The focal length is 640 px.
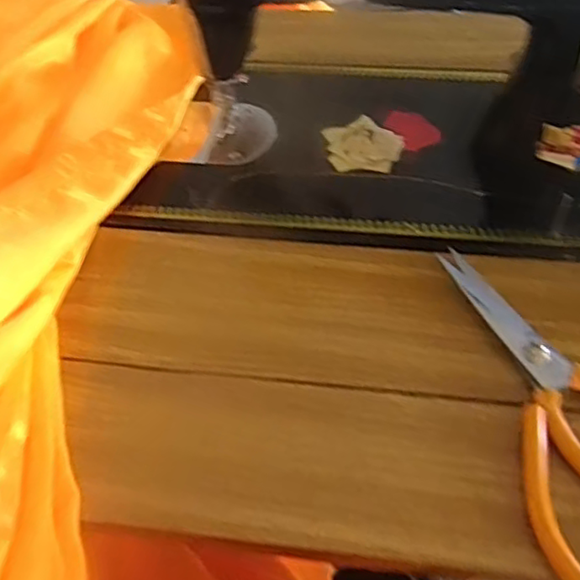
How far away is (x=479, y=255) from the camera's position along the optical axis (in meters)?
0.38

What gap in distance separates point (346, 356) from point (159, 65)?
0.28 meters

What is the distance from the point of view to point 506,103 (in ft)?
1.26

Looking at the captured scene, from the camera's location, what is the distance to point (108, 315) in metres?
0.39

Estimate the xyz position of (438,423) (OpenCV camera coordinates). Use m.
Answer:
(0.074, 0.063, 0.329)

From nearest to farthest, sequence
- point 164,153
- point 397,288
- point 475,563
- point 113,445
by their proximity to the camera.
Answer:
point 475,563 < point 113,445 < point 397,288 < point 164,153

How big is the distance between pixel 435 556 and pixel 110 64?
1.239 feet

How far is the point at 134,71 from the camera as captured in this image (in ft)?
1.55

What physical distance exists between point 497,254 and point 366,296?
82 mm

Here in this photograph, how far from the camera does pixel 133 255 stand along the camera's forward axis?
411 millimetres

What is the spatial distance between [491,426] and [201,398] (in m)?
0.15

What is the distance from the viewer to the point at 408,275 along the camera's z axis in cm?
37.6

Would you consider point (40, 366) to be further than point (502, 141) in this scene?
No

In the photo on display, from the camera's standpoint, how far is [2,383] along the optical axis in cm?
32.9

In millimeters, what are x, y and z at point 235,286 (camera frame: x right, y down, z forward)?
(-32, -5, 390)

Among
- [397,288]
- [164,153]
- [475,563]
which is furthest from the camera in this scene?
[164,153]

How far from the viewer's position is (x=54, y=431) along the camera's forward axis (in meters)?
0.34

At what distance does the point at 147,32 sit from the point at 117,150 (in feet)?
0.46

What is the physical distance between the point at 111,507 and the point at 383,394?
0.457 feet

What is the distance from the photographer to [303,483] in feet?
1.05

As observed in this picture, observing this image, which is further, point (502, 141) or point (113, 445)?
point (502, 141)

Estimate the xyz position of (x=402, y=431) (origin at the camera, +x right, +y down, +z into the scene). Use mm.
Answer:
(56, 66, 329)

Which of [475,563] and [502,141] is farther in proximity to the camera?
[502,141]
